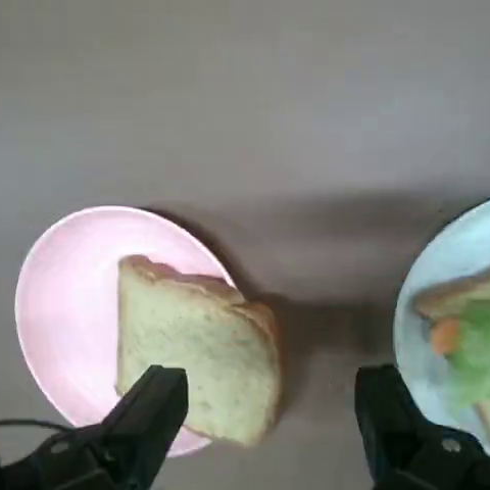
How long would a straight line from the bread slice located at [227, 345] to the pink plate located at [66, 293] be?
About 16.1 centimetres, straight-line.
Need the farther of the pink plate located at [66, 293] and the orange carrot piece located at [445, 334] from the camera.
Probably the pink plate.
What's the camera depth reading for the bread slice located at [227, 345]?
Looks like 25.4 centimetres.
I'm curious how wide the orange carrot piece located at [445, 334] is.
It measures about 1.7 centimetres.
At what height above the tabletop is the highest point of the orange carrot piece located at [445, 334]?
It reaches 3.6 centimetres.
